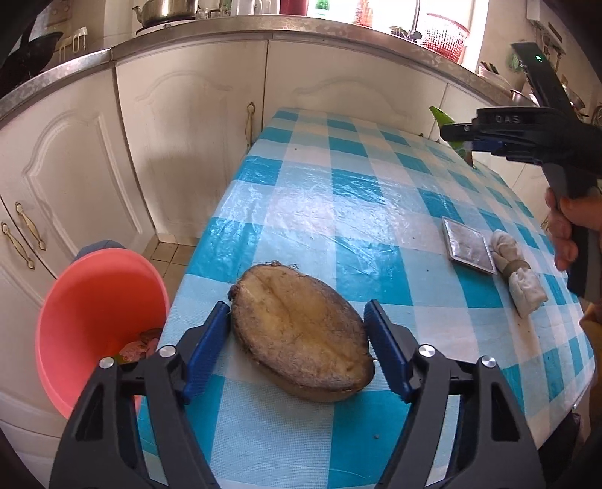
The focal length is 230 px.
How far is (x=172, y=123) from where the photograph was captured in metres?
0.46

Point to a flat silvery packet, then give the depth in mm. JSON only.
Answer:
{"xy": [468, 248], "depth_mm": 177}

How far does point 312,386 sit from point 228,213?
0.471 feet

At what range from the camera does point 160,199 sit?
65.8cm

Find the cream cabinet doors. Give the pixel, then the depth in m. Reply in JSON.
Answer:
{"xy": [188, 132], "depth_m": 0.487}

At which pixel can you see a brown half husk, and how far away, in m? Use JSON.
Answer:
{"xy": [301, 331], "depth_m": 0.107}

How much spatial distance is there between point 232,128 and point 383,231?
460mm

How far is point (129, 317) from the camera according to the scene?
0.31m

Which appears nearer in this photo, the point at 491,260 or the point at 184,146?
the point at 491,260

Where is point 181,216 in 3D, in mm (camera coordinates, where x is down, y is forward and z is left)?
(-101, 715, 396)

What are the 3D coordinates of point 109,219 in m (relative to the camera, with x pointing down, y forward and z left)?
(-0.078, 0.498, 0.541)

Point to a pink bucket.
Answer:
(75,320)

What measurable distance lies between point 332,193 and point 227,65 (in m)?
0.41

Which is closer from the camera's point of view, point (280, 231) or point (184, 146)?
point (280, 231)

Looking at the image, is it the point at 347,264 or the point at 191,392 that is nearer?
the point at 191,392

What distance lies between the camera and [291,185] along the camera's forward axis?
22.1cm

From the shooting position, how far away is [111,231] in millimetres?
514

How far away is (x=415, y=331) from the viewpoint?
5.04 inches

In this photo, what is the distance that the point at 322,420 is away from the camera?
3.52 inches

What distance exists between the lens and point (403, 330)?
0.09m

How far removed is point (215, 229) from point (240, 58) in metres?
0.43
